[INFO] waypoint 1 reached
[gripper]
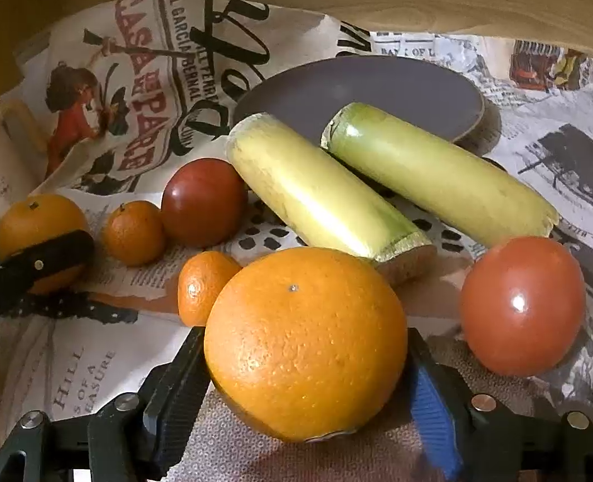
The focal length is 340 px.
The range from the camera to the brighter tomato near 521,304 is 8.2 cm.
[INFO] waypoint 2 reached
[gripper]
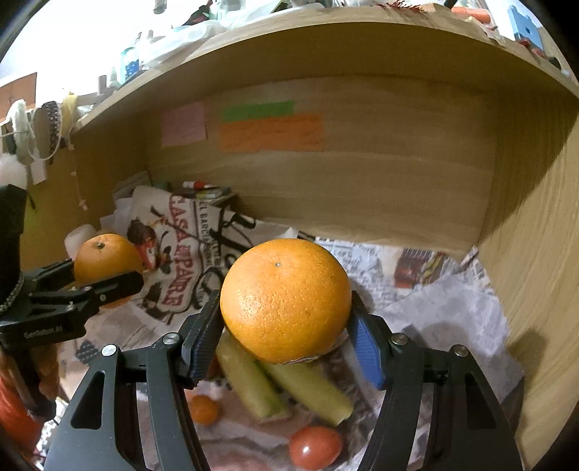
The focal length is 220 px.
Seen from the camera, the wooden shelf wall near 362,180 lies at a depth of 34.9 cm.
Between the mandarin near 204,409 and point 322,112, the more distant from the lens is point 322,112.
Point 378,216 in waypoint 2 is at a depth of 36.8 cm.
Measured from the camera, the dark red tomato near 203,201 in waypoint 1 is 16.5 cm away.
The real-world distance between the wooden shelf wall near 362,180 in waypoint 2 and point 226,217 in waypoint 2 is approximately 23.8 cm.
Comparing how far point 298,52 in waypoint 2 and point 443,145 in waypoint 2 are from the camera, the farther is point 443,145 in waypoint 2.
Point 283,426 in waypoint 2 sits 16.4 cm from the camera.
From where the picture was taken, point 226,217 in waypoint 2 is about 37.1 cm away.
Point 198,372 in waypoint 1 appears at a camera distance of 9.2 cm.
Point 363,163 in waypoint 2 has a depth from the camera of 33.3 cm.
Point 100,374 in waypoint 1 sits 12.9 cm from the camera.
